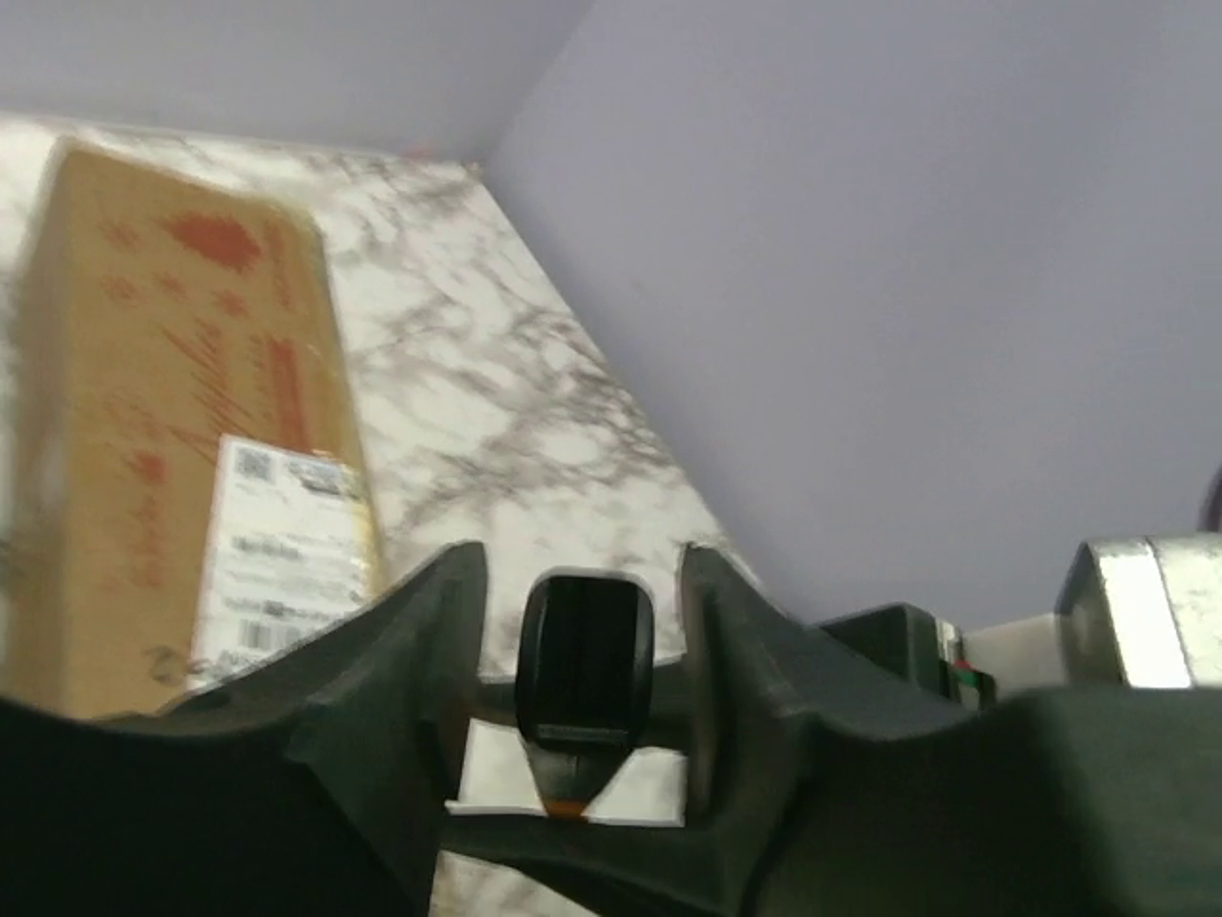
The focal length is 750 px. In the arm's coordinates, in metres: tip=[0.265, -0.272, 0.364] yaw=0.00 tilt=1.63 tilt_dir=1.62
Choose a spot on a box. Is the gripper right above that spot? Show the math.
Box: at (176, 329)
Spot straight below the gripper: (233, 847)
Offset right in the picture ~ -0.109 m
Offset up in the picture ~ 0.224 m
Picture right, in the arm's axes = (cos(yaw), sin(yaw)) = (cos(0.00), sin(0.00)) = (1.000, 0.000)
Picture up, in the arm's axes = (-sin(yaw), cos(yaw)) = (0.000, 1.000)
Move = offset right * picture right + offset up * picture up = -0.109 * (1.000, 0.000) + 0.224 * (0.000, 1.000) = (-0.109, 0.224) m
Target = tip + move = (0.265, -0.272) + (-0.109, 0.224) = (0.156, -0.048) m
Distance to move = sqrt((-0.109)**2 + 0.224**2) = 0.249 m
Lined up (within 0.02 m)? 0.249 >= 0.02, so no
